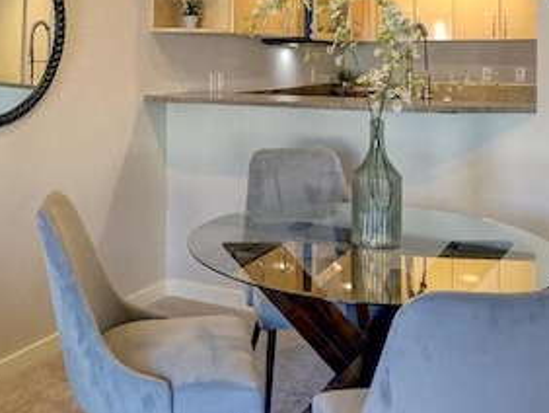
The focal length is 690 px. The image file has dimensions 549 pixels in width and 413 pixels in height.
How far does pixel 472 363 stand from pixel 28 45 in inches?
91.3

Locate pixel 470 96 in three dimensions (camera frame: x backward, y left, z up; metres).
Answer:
(-5.60, -1.63, 0.92)

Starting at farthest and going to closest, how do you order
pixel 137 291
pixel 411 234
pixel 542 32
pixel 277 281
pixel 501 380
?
1. pixel 137 291
2. pixel 542 32
3. pixel 411 234
4. pixel 277 281
5. pixel 501 380

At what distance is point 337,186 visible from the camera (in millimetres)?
2891

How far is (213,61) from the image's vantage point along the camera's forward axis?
4.13 metres

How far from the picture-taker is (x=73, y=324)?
5.76 ft

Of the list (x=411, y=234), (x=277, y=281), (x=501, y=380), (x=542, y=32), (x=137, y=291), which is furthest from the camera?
(x=137, y=291)

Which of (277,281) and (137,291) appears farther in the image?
(137,291)

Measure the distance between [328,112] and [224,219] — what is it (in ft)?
3.63

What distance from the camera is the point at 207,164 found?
12.1 feet

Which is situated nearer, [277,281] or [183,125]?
[277,281]

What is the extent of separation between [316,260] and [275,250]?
159 mm

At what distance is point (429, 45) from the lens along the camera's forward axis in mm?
5634

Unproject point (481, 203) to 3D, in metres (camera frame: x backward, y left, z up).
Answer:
(-3.02, -0.91, 0.02)

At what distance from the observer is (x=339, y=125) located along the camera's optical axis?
3.33m

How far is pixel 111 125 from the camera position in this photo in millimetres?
3350

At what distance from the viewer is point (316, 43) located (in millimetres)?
5245

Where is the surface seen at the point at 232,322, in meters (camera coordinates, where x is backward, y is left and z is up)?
(-2.19, 0.12, -0.34)

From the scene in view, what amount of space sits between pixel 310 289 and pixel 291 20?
2972 mm

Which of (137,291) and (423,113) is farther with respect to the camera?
(137,291)

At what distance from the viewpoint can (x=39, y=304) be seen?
3.08 meters

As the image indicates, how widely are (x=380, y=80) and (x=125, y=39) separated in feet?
6.08

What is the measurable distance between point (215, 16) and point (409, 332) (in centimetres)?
281
